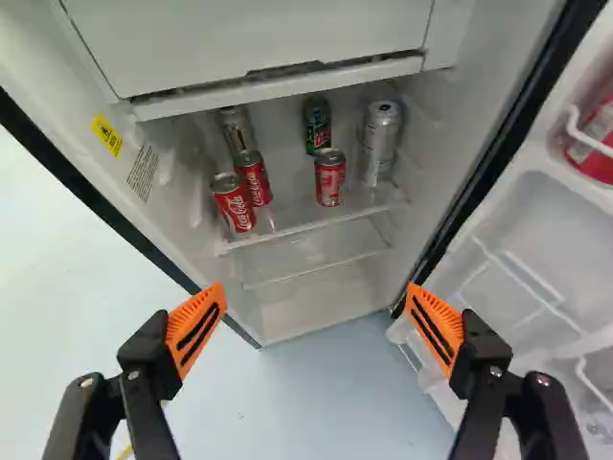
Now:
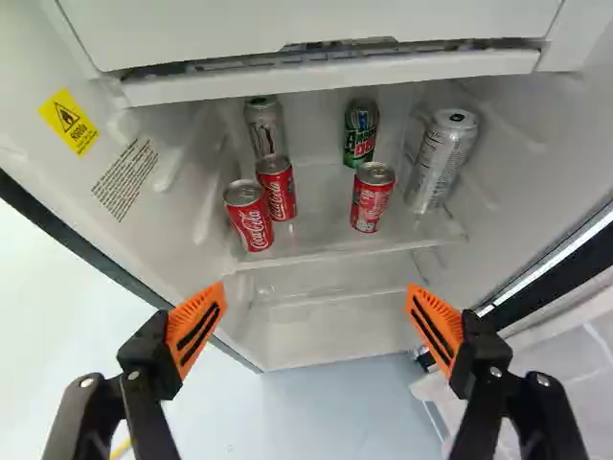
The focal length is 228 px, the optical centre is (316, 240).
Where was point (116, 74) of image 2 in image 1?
[129, 98]
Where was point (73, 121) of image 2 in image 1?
[108, 133]
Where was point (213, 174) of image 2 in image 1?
[196, 172]
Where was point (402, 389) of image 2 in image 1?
[382, 341]
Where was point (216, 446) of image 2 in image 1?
[228, 415]
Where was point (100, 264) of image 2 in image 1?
[132, 238]
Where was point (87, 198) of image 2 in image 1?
[126, 187]
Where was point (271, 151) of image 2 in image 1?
[243, 148]
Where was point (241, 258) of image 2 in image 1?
[230, 239]
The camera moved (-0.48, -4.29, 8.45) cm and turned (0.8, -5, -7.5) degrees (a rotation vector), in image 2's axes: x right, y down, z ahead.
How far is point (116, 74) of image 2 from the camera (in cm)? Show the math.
Match in image 1: (129, 98)
Lens distortion: too large to triangulate
Depth by eye ≈ 16.6 cm
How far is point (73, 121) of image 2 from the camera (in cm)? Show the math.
Match in image 1: (108, 133)
Lens distortion: too large to triangulate
Depth by eye ≈ 14.0 cm
